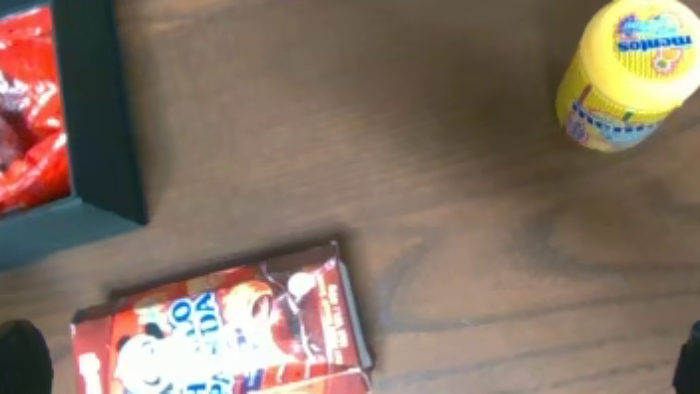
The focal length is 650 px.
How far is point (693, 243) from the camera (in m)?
0.350
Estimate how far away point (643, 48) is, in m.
0.291
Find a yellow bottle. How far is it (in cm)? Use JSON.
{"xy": [641, 60], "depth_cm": 29.0}
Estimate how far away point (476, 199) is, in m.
0.371
